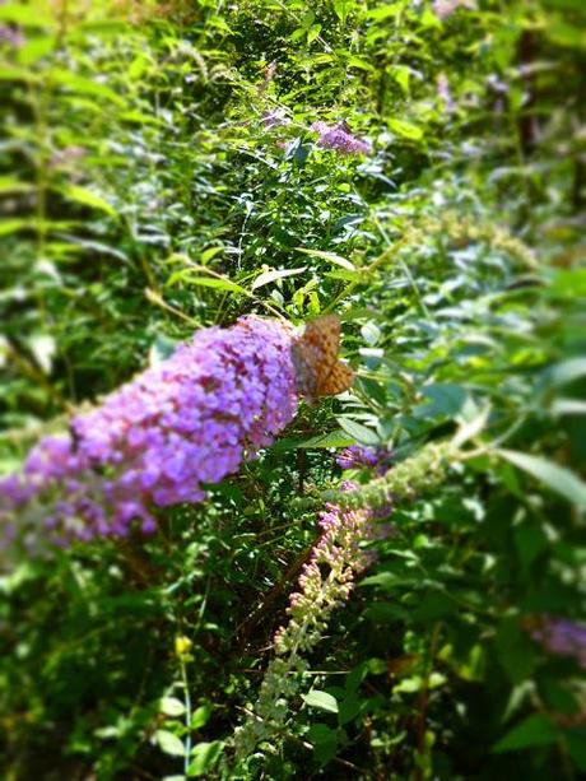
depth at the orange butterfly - 28 inches.
